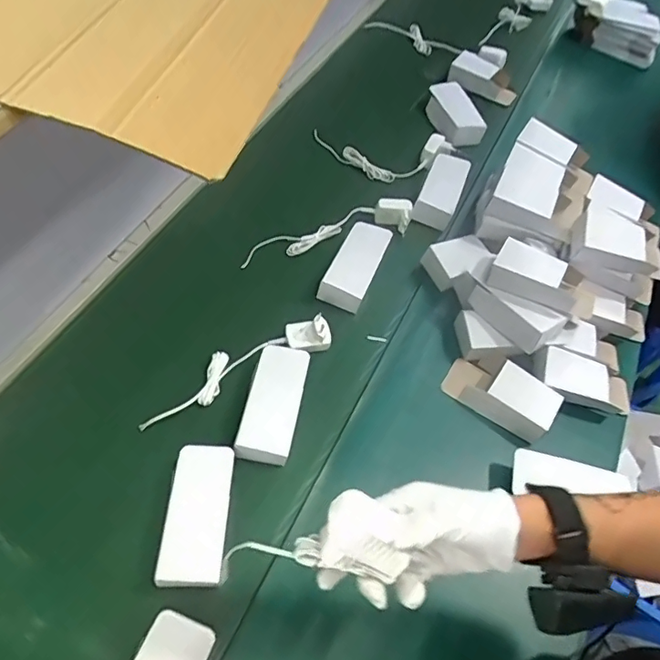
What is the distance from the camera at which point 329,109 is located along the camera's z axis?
1.296 meters

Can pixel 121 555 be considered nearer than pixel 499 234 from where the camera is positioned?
Yes

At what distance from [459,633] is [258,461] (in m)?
0.293

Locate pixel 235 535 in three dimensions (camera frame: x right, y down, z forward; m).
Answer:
(-0.104, 0.227, 0.579)

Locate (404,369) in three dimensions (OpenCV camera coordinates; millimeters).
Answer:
(108, 57, 762)

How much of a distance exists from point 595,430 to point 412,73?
81.2 centimetres

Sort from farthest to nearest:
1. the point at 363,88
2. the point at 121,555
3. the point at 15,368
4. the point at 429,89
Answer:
the point at 363,88, the point at 429,89, the point at 15,368, the point at 121,555

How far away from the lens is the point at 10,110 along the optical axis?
0.283m

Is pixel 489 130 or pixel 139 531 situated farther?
pixel 489 130

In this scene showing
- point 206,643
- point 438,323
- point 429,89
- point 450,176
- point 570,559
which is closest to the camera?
point 570,559

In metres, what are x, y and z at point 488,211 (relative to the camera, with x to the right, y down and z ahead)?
(0.241, -0.181, 0.802)

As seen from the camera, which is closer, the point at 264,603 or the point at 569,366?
the point at 264,603

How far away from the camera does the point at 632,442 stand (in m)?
1.063

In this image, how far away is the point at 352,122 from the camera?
4.161ft

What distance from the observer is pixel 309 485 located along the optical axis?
65.1 centimetres

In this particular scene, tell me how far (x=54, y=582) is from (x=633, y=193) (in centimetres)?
99.1

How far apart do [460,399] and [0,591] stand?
22.79 inches

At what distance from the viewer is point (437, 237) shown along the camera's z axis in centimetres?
89.9

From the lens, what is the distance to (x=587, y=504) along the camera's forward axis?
15.21 inches

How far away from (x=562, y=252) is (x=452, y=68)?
572 mm

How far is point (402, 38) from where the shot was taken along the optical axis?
47.68 inches

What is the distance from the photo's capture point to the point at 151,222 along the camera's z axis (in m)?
0.834

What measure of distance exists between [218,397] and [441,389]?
30.7 cm
